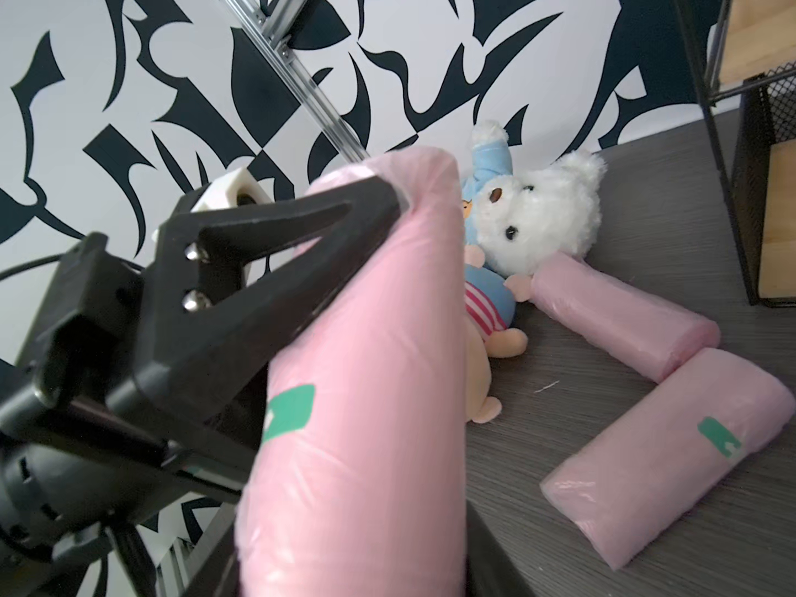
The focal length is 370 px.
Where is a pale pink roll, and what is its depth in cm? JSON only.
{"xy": [330, 533], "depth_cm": 7.0}
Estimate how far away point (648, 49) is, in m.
0.42
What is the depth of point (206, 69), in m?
0.64
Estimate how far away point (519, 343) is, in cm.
35.7
